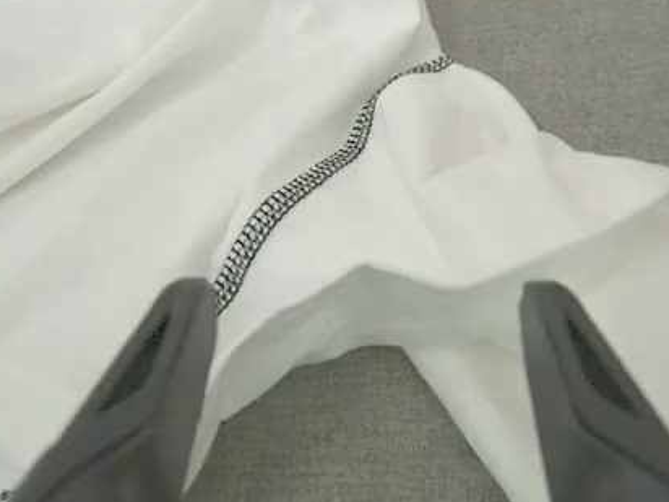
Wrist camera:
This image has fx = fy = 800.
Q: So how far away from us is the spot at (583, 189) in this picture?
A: 19.0 centimetres.
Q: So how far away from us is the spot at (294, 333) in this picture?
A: 20.7 centimetres.
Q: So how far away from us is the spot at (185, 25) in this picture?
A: 30.2 centimetres.
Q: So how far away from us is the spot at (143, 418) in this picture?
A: 8.6 centimetres.
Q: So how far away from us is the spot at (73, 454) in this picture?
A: 8.2 centimetres.
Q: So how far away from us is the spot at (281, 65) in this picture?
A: 29.6 centimetres.
